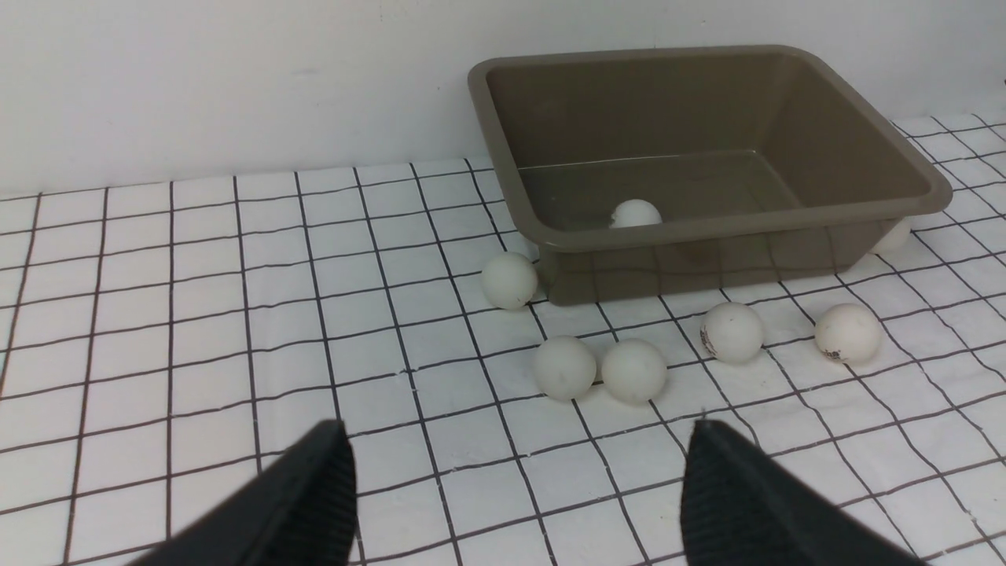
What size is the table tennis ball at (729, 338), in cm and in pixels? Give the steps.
Actual size ≈ 4.0 cm
Endpoints: (719, 359), (746, 305)
Apparent size = √((746 - 719)² + (359 - 305)²) = 60 px
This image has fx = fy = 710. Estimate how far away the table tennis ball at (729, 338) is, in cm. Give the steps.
Depth = focal length · actual size / apparent size = 710 · 4.0 / 60 = 47.3 cm
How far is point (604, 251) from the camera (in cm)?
44.9
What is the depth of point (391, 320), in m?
0.491
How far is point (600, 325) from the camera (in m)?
0.500
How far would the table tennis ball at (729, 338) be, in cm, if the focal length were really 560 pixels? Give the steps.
Depth = focal length · actual size / apparent size = 560 · 4.0 / 60 = 37.3 cm
